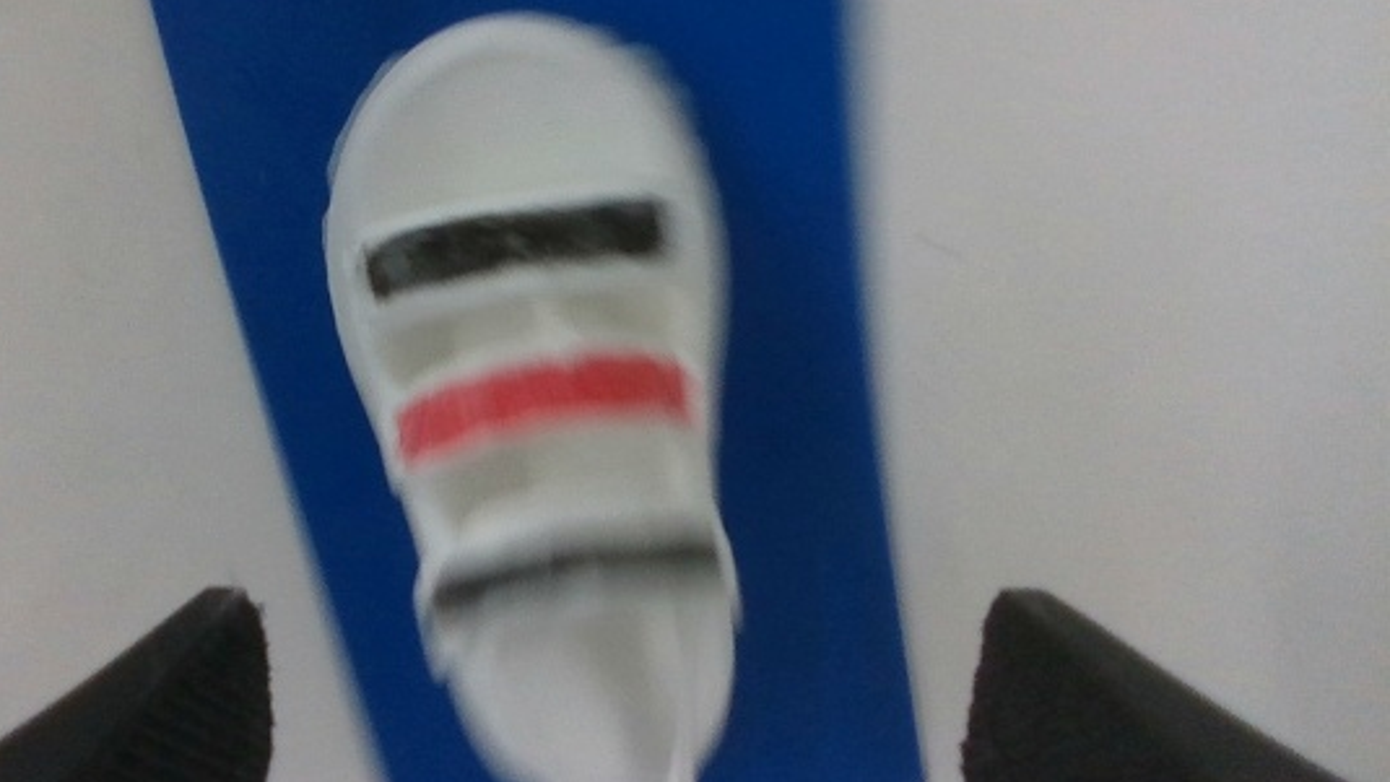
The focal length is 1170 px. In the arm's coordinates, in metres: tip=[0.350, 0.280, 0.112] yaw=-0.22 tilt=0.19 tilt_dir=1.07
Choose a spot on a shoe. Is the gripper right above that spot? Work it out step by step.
Shoe: pixel (539, 450)
Spot straight below the gripper: (585, 510)
Offset right in the picture: about -0.007 m
Offset up in the picture: about 0.008 m
Picture right, in the arm's axes = (cos(yaw), sin(yaw)) = (cos(-0.22), sin(-0.22)) = (0.976, -0.218)
Picture up, in the arm's axes = (-sin(yaw), cos(yaw)) = (0.218, 0.976)
Move = offset right * picture right + offset up * picture up = -0.007 * (0.976, -0.218) + 0.008 * (0.218, 0.976) = (-0.005, 0.009) m
New position = tip + move = (0.350, 0.280) + (-0.005, 0.009) = (0.345, 0.289) m
Distance to move = sqrt((-0.005)^2 + 0.009^2) = 0.010 m
Lined up (within 0.02 m)? 0.010 < 0.02, so yes
